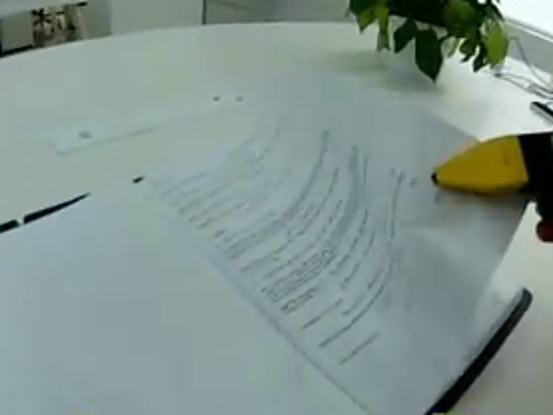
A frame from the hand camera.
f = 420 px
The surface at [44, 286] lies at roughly 0.255 m from the camera.
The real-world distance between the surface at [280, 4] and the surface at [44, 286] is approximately 3.189 m.
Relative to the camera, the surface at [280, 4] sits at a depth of 2.993 m.
